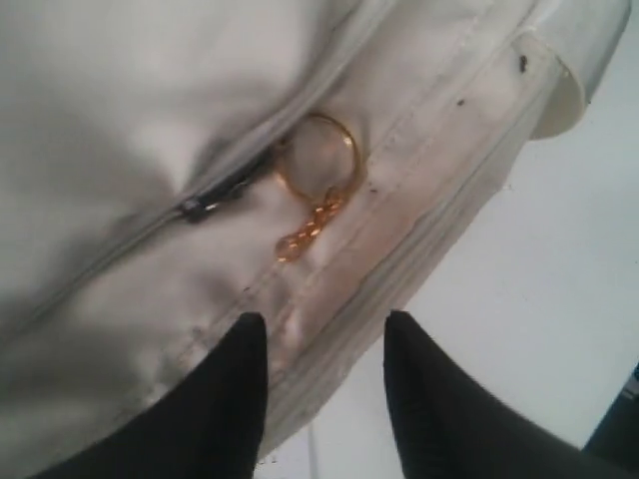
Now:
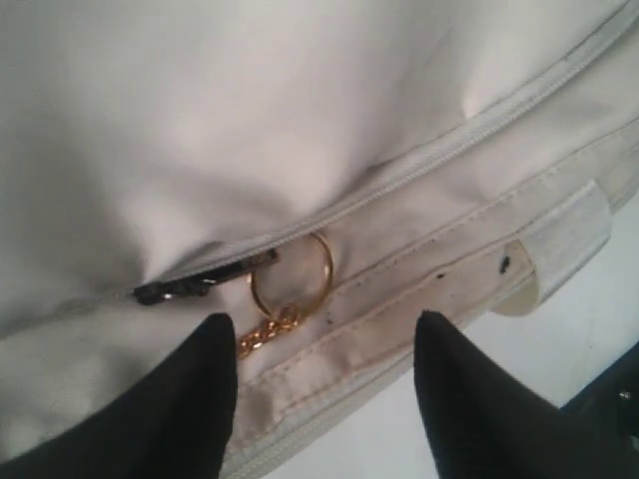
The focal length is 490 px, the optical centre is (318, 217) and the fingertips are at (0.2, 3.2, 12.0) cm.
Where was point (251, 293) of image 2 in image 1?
[286, 186]
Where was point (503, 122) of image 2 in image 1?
out of view
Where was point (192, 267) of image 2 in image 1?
[216, 174]
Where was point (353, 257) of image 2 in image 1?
[372, 125]
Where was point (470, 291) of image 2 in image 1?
[496, 107]
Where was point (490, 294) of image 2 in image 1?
[519, 98]
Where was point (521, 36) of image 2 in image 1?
out of view
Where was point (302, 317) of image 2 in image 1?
[345, 196]
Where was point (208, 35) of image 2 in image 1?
out of view
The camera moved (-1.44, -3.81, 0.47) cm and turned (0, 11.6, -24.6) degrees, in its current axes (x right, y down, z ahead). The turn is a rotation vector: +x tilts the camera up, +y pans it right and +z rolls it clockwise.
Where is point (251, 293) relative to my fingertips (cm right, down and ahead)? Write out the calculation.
In image 1: (286, 186)
Lens distortion: small
With the camera's turn undone = (286, 186) rotated by (0, -11.6, 24.6) degrees = (203, 153)
Shift in y = 153 − 293 = -140 px
Pixels from centre = 153 − 217 = -64 px
Depth = (focal length × move down − pixels from centre × move ahead) ÷ shift = (490 × (-3.81) − (-64) × 0.47) ÷ (-140) = (-1866.9 − (-30.08)) ÷ (-140) = -1836.82 ÷ (-140) = 13.1 cm
Right of the camera = (x − centre x) × depth ÷ focal length = (251 − 318) × 13.1 ÷ 490 = -1.8 cm
Down from the camera = (y − centre y) × depth ÷ focal length = (293 − 217) × 13.1 ÷ 490 = 2.0 cm
From the fingertips = (right, down, depth) − fingertips = (-1.8, 2.0, 13.1) − (0.2, 3.2, 12.0) = (-2.0, -1.2, 1.1) cm
If I closed now, would that point be between the fingertips? maybe
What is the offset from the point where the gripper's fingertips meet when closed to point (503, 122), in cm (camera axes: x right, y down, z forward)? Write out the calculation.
In image 1: out of view, so can't triangulate
Depth ≈ 14.8 cm
Right of the camera = (x − centre x) × depth ÷ focal length = (503 − 318) × 14.8 ÷ 490 = 5.6 cm
Down from the camera = (y − centre y) × depth ÷ focal length = (122 − 217) × 14.8 ÷ 490 = -2.9 cm
From the fingertips = (right, down, depth) − fingertips = (5.6, -2.9, 14.8) − (0.2, 3.2, 12.0) = (5.4, -6.1, 2.8) cm
If I closed now, would that point be between the fingertips? no
